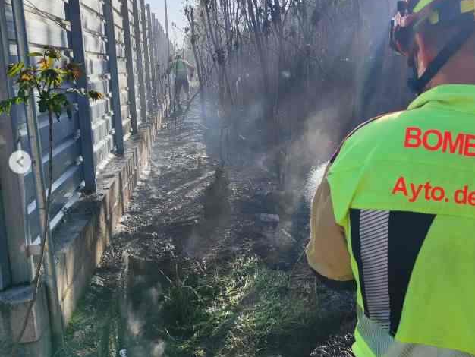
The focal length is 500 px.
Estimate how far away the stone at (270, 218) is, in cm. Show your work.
Endpoints: (258, 217), (279, 218)
True span ≈ 22.4 cm
Span in the image = √((279 - 258)² + (218 - 217)²) = 21 px
Distance from the camera = focal length · true span / span in the image = 500 · 22.4 / 21 = 533.3 cm
